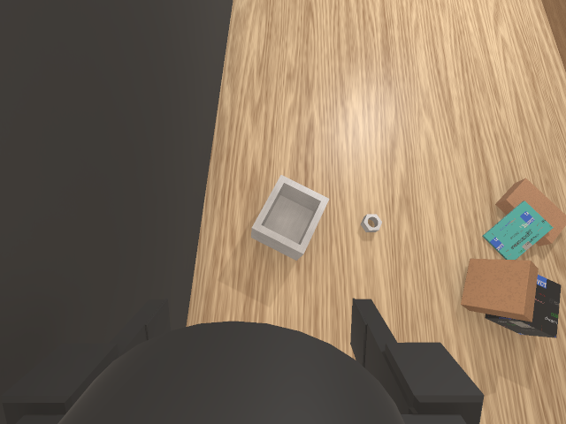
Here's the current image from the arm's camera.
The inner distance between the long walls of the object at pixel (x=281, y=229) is 6 cm.
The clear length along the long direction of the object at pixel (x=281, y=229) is 7 cm.
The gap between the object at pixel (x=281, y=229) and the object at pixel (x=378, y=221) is 7 cm.
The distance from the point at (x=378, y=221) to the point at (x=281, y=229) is 15 cm.
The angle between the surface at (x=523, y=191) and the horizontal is 0°.
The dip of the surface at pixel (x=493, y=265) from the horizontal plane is 65°.
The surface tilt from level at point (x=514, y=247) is 19°.
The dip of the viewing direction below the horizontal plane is 70°.
